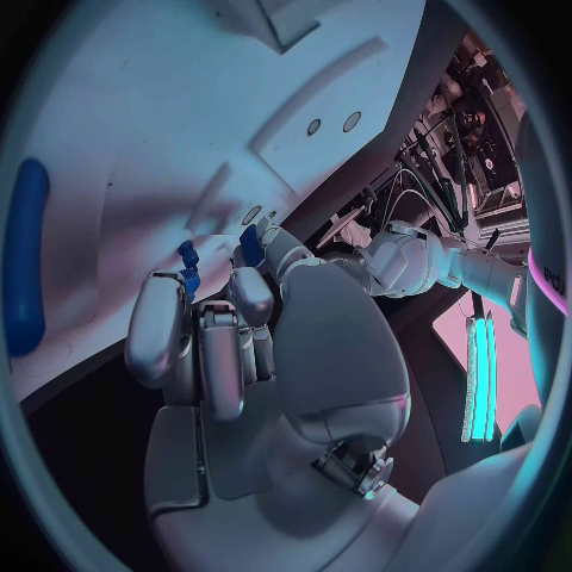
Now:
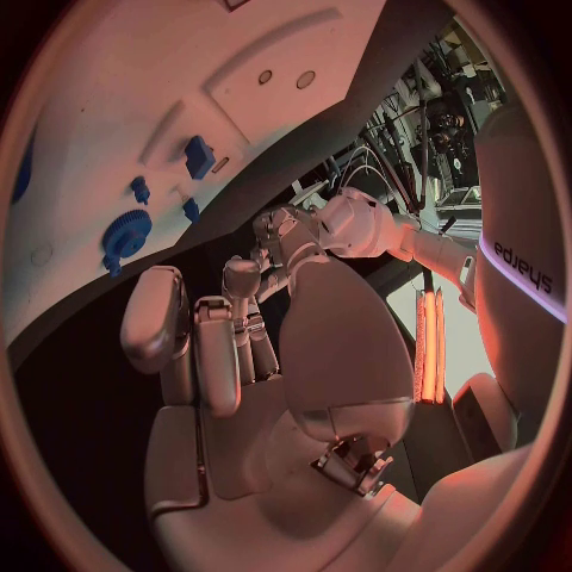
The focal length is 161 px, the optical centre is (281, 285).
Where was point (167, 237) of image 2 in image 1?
[214, 287]
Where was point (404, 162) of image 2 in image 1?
[442, 178]
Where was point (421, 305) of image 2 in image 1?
[471, 333]
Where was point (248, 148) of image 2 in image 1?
[294, 198]
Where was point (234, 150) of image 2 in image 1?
[280, 204]
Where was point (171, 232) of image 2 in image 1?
[217, 282]
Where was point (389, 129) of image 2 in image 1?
[422, 145]
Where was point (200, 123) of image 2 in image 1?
[248, 184]
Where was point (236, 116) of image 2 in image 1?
[284, 171]
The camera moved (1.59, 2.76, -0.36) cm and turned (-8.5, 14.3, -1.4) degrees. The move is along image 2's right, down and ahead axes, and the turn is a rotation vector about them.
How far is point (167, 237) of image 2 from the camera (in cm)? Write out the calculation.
Match in image 1: (214, 287)
Lens distortion: too large to triangulate
Depth by eye ≈ 23.9 cm
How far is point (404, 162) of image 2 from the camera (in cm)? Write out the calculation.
Match in image 1: (442, 178)
Lens distortion: too large to triangulate
Depth by eye ≈ 47.3 cm
